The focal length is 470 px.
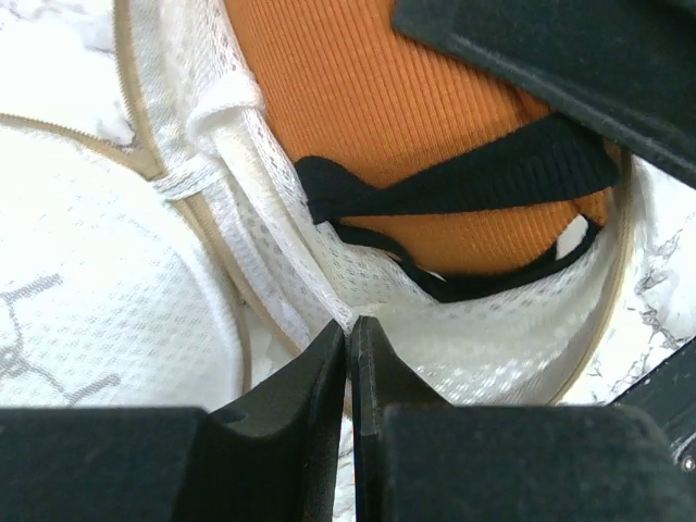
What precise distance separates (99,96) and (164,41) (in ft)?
0.125

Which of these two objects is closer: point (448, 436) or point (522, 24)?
point (448, 436)

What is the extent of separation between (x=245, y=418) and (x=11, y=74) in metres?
0.161

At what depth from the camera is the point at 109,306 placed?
17.6 cm

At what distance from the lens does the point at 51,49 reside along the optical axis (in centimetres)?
17.1

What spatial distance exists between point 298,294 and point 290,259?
21 millimetres

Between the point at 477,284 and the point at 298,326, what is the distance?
72mm

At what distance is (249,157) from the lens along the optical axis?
139 mm

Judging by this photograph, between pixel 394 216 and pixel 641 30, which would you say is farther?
pixel 394 216

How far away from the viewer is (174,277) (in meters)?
0.186

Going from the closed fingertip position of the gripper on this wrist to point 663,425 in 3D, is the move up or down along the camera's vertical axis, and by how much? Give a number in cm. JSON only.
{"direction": "down", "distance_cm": 9.6}

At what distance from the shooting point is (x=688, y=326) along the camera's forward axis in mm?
337

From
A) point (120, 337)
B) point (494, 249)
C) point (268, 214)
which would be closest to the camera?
point (494, 249)

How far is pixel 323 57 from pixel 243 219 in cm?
7.4

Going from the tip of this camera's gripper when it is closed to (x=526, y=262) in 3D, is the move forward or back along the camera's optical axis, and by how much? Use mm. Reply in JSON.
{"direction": "back", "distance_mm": 30}

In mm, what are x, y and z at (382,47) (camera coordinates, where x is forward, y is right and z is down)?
(104, 8, -47)

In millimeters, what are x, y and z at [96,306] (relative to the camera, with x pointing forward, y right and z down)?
(174, -90, 16)

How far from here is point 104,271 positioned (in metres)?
0.175

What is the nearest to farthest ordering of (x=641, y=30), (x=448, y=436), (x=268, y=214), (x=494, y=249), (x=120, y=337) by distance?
(x=448, y=436) < (x=641, y=30) < (x=494, y=249) < (x=268, y=214) < (x=120, y=337)

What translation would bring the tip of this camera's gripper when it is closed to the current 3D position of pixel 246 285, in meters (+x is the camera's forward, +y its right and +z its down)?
(0.031, -0.039, -0.011)

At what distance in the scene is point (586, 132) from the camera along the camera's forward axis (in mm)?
94

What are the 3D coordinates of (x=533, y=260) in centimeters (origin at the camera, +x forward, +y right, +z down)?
(11.8, 4.8, 0.0)

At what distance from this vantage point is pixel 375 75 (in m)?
0.106

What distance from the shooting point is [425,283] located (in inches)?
5.46

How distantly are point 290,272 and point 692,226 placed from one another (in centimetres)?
33.7

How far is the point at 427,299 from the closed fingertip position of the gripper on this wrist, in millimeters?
26
